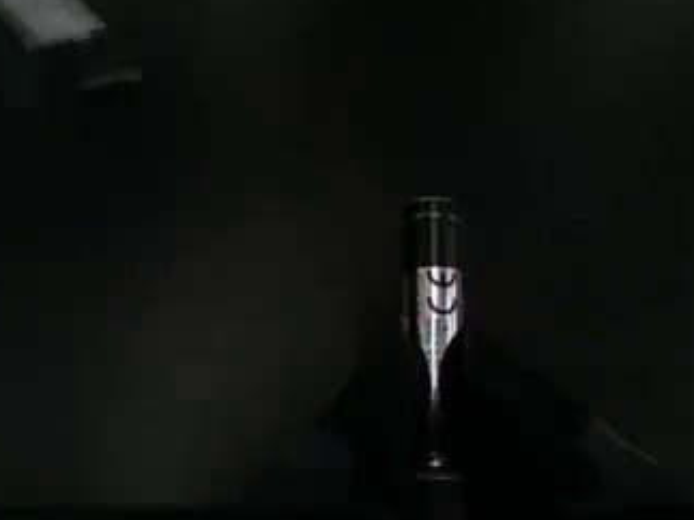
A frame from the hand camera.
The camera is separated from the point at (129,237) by six inches.
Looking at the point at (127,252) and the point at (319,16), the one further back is the point at (319,16).
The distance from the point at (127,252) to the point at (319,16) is three inches.
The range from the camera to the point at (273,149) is six inches.
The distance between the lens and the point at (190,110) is six inches.
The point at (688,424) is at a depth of six inches.
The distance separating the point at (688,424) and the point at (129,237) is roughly five inches.
